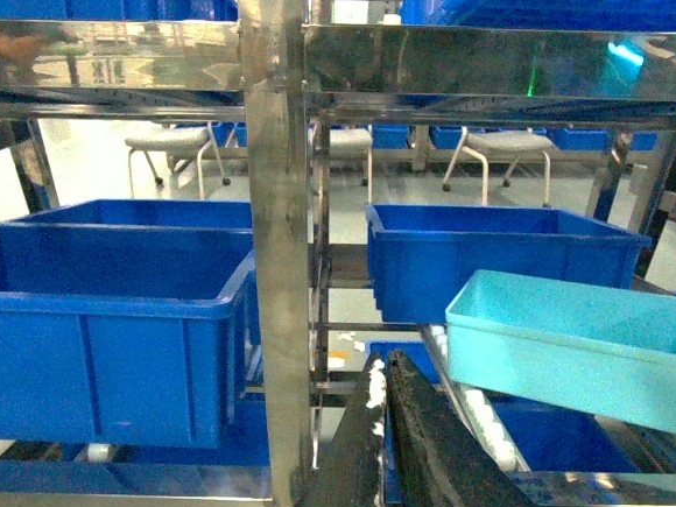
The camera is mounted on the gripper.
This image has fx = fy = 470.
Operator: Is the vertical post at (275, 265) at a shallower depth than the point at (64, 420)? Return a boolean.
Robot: True
